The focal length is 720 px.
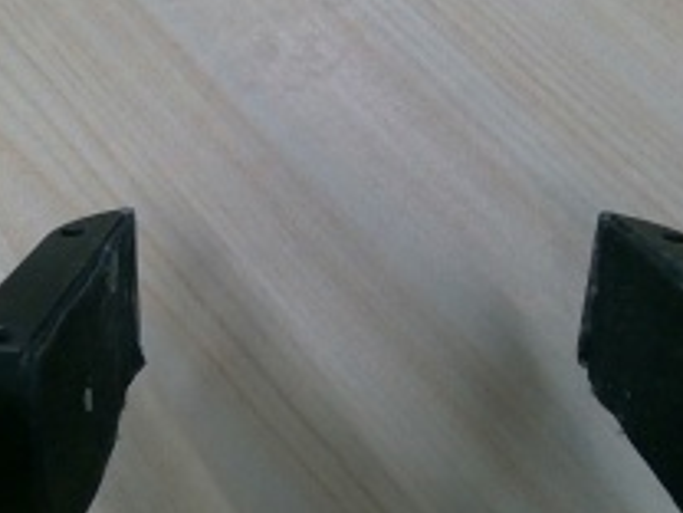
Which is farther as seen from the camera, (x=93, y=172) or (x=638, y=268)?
(x=93, y=172)

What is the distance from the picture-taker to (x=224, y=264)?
0.125 m

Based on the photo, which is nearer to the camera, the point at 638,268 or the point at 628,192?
the point at 638,268

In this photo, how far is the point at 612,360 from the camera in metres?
0.092

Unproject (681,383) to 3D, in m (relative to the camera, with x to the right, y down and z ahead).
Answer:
(0.036, 0.013, 0.079)

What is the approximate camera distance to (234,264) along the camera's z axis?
0.409 feet

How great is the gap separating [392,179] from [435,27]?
0.102 ft

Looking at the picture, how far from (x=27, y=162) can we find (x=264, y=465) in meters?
0.068

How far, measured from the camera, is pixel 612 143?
0.133 meters

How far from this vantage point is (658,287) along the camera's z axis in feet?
0.269

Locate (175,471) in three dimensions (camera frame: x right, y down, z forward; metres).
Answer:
(-0.027, 0.035, 0.117)

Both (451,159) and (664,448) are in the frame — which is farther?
(451,159)

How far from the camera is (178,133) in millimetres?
127

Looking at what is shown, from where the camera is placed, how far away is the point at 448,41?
0.134 m

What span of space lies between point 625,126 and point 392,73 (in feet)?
0.144

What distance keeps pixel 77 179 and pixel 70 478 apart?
0.068 m

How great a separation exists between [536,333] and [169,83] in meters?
0.080

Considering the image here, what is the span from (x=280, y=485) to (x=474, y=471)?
0.032 meters

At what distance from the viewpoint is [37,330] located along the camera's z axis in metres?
0.064

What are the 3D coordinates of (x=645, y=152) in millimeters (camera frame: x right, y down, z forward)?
(55, -19, 133)

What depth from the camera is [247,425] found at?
0.120 meters
